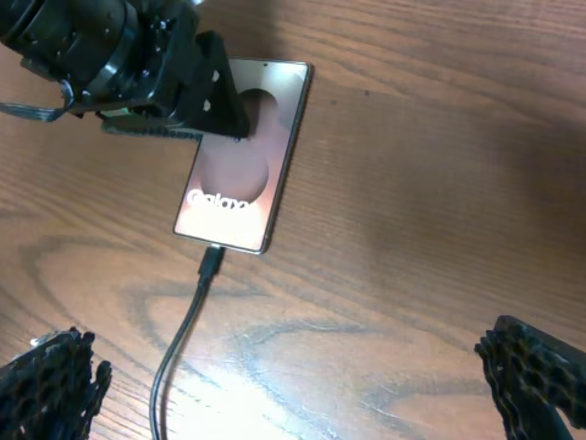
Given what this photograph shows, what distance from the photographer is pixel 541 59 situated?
1.013 feet

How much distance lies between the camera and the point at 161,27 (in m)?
0.221

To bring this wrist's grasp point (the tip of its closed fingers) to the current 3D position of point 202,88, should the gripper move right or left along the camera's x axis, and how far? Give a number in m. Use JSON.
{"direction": "left", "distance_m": 0.053}

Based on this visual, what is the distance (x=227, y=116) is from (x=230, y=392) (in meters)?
0.197

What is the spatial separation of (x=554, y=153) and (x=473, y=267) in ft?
0.339

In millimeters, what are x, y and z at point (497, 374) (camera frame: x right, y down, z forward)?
(44, 34, 87)

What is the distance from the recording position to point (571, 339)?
0.258m

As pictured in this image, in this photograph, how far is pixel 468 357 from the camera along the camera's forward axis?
0.866 feet

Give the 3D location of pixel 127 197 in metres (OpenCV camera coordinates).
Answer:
(-0.140, -0.019, 0.330)

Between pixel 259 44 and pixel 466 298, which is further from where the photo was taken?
pixel 259 44

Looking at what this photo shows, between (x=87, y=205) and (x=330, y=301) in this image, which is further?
(x=87, y=205)

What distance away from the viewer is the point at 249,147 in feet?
1.046

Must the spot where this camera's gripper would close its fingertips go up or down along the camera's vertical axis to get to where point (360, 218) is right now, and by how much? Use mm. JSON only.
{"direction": "up", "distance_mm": 36}

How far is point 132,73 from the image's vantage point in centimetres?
22.0

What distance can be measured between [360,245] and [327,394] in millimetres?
106

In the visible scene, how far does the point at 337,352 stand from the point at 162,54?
0.719 ft

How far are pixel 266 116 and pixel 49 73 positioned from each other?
160mm

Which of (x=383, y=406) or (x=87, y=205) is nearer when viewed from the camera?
(x=383, y=406)

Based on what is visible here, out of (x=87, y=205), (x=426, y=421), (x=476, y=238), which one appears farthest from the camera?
(x=87, y=205)

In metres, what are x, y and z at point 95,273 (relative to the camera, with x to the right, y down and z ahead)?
(-0.161, 0.043, 0.317)

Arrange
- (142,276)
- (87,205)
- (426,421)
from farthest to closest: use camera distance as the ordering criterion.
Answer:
(87,205)
(142,276)
(426,421)

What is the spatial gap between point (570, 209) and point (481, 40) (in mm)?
148

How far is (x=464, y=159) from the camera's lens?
0.298 m

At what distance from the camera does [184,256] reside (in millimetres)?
310

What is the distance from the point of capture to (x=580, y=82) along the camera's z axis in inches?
11.80

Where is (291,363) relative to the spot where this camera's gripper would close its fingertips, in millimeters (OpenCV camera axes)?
(2, 66, 184)

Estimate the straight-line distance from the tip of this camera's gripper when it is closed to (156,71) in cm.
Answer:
18.4
